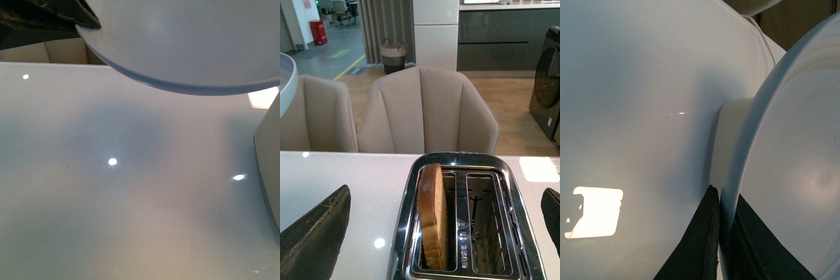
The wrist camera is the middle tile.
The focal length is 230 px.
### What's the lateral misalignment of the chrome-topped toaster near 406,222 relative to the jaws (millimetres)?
31 mm left

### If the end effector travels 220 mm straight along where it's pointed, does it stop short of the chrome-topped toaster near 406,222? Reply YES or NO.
NO

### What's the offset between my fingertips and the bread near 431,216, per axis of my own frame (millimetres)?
3 mm left; 112 mm down; 90 mm forward

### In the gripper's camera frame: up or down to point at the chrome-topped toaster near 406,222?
down

